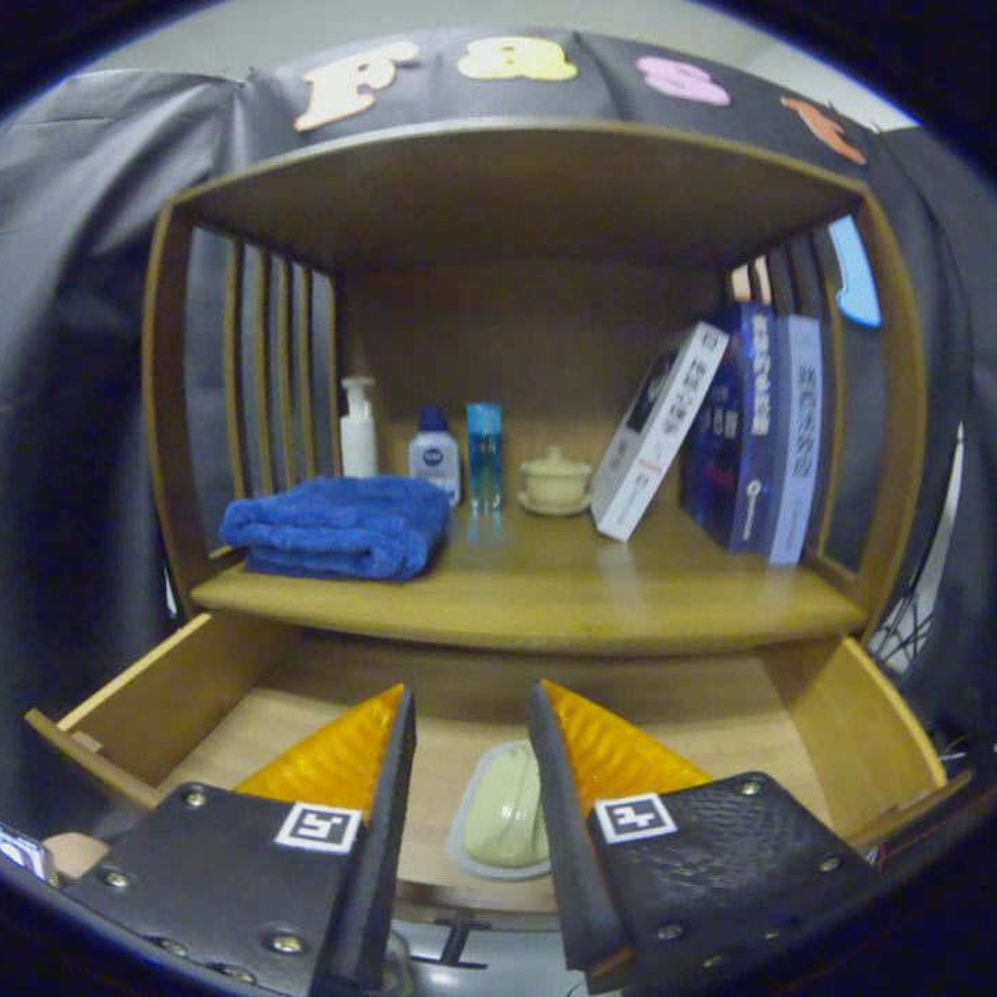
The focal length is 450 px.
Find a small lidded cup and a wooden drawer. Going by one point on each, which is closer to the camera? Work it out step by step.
Small lidded cup: pixel (557, 479), depth ≈ 48.0 cm
Wooden drawer: pixel (168, 699), depth ≈ 26.3 cm
Compare the depths: 26.3 < 48.0
Closer to the camera: wooden drawer
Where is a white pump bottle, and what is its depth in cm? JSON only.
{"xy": [359, 429], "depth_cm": 52.8}
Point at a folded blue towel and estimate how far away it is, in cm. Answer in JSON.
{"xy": [342, 525], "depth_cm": 33.8}
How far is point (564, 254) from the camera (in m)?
0.460
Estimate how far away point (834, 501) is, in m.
0.297
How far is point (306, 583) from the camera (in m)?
0.346
